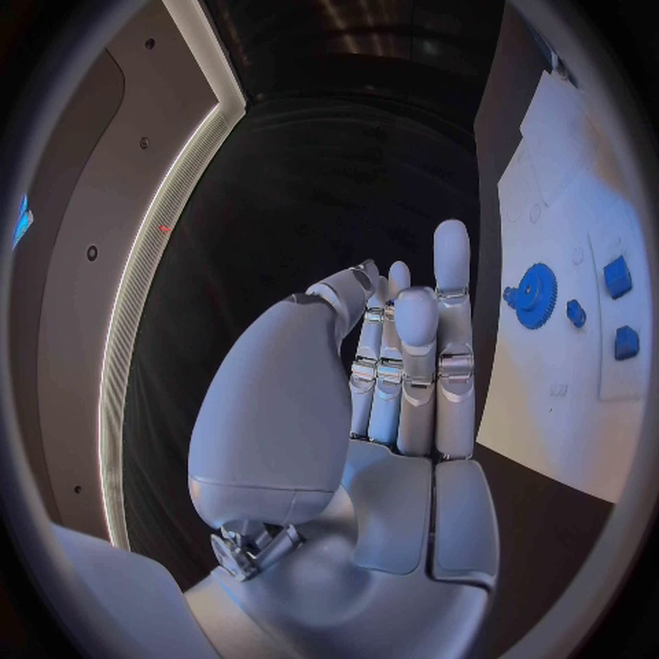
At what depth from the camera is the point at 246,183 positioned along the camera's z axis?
820 mm

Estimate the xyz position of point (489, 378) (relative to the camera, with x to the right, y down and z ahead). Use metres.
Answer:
(0.225, 0.057, 0.205)

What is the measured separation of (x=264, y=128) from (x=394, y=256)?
112.8cm

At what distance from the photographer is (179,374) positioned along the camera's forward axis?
0.72 m

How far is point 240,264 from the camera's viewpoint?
28.75 inches

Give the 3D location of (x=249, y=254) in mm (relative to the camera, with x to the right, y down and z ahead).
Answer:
(-355, -255, 729)

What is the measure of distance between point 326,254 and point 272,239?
248mm

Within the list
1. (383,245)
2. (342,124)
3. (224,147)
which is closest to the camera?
(383,245)

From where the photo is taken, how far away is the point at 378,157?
67.9 centimetres

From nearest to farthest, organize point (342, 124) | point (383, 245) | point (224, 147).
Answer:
1. point (383, 245)
2. point (342, 124)
3. point (224, 147)

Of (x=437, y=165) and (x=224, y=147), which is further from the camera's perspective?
(x=224, y=147)

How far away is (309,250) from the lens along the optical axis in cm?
66.7

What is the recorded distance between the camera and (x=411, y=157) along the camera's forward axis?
64.6 cm

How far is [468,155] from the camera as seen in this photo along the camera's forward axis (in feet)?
1.95

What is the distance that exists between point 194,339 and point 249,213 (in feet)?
1.80

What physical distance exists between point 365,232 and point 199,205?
1.05 m

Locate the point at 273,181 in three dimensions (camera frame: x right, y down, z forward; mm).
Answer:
(-283, -574, 774)

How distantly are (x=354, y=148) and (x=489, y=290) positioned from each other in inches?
30.97

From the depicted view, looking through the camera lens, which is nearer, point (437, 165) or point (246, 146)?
point (437, 165)

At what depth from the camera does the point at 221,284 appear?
0.74 meters

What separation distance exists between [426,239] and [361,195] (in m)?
0.29

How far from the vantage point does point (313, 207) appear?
69.6cm

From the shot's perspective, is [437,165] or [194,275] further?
[194,275]
